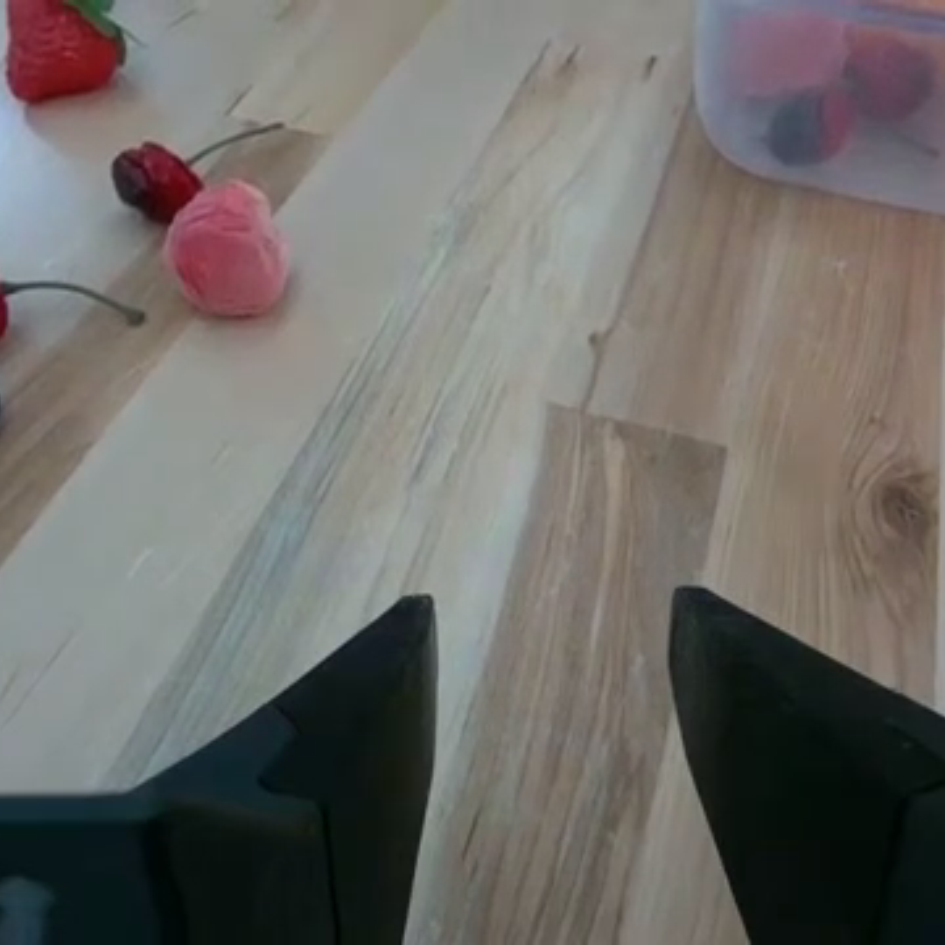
the pink ball @ (x=227, y=248) how wide Approx. 0.026 m
Which one is more in the foreground, the strawberry @ (x=85, y=53) or the pink ball @ (x=227, y=248)? The pink ball
